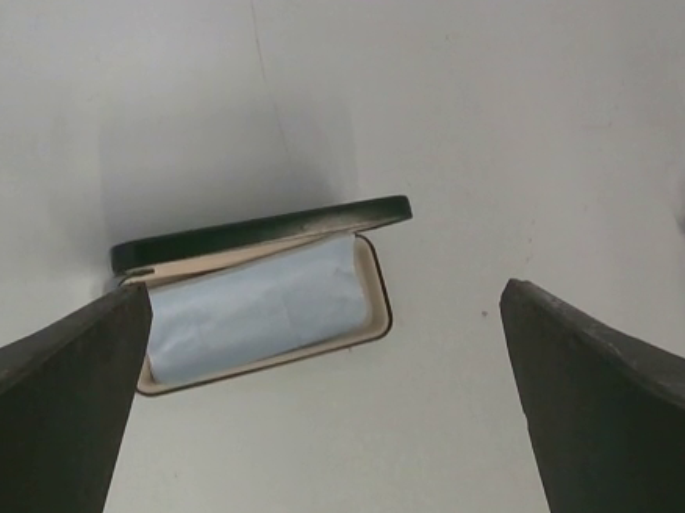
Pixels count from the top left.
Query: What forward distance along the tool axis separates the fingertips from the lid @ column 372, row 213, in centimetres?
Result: 12.5 cm.
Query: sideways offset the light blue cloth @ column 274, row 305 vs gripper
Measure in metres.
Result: Left: 0.032 m.
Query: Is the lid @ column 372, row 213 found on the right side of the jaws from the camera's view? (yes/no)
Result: Yes.
